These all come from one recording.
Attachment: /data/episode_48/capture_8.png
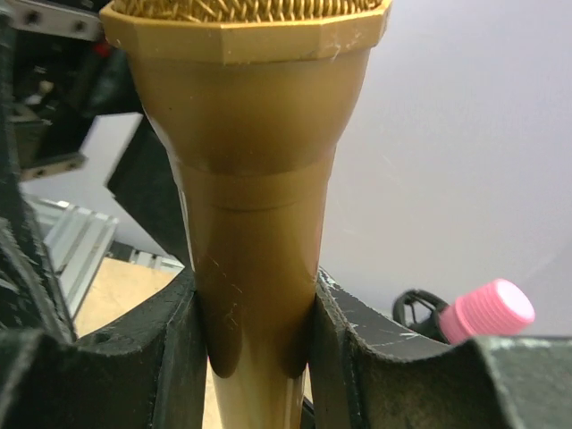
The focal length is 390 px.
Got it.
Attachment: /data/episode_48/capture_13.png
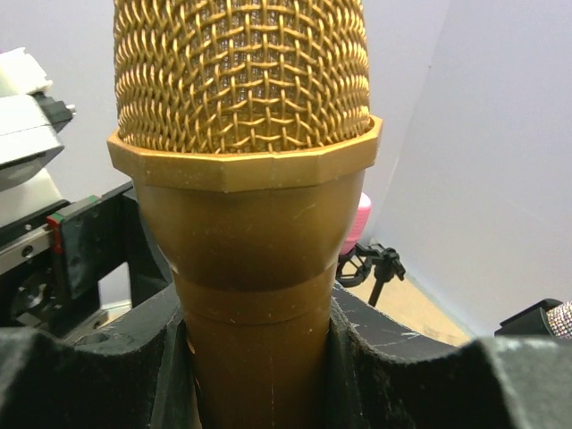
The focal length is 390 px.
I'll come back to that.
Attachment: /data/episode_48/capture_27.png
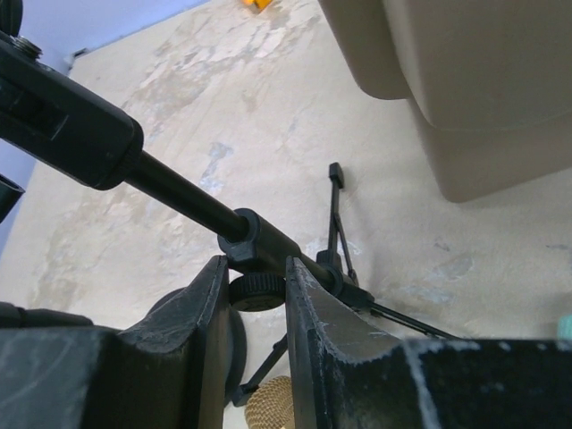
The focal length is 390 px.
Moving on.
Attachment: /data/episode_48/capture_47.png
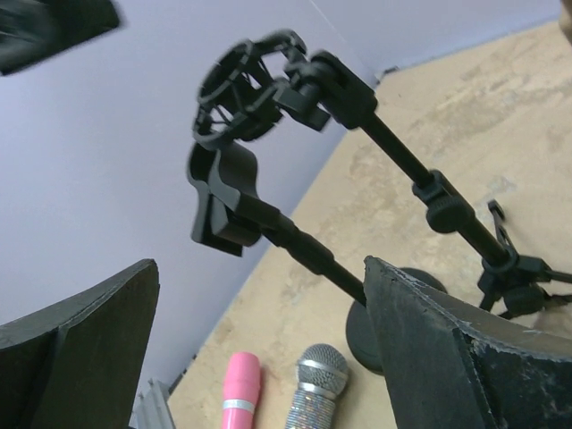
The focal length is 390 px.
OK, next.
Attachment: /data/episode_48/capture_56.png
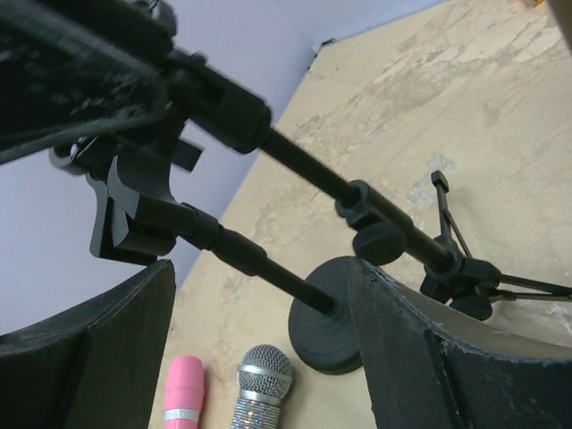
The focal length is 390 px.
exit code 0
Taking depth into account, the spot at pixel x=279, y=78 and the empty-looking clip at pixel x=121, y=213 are 59.8 cm apart.
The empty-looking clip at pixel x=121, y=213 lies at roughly 21.3 cm from the camera.
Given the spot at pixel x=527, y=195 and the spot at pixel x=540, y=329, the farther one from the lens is the spot at pixel x=527, y=195.
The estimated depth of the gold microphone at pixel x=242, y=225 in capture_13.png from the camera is 6.1 cm.
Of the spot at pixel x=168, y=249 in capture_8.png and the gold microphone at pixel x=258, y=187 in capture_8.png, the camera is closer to the gold microphone at pixel x=258, y=187 in capture_8.png.
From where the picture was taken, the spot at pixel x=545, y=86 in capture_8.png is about 51.5 cm away.
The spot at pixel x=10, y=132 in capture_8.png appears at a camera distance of 11.2 cm.
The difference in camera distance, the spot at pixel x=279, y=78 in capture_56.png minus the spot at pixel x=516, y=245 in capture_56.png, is 46.1 cm.
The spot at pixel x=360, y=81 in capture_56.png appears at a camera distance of 55.8 cm.
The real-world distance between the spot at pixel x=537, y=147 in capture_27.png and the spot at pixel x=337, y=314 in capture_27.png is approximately 18.7 cm.
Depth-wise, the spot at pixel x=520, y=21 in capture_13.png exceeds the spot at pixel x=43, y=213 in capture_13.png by 40.9 cm.
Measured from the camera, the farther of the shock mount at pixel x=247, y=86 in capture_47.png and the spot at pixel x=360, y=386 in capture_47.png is the spot at pixel x=360, y=386 in capture_47.png.
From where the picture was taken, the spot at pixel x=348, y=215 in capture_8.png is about 64.2 cm away.
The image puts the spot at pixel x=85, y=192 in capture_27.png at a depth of 47.9 cm.
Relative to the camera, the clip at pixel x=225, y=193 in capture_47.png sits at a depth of 25.9 cm.
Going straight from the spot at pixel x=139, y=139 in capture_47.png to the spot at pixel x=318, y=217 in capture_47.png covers 32.0 cm.
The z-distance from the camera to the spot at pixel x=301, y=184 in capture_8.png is 7.8 cm.
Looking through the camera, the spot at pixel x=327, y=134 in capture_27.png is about 34.5 cm away.
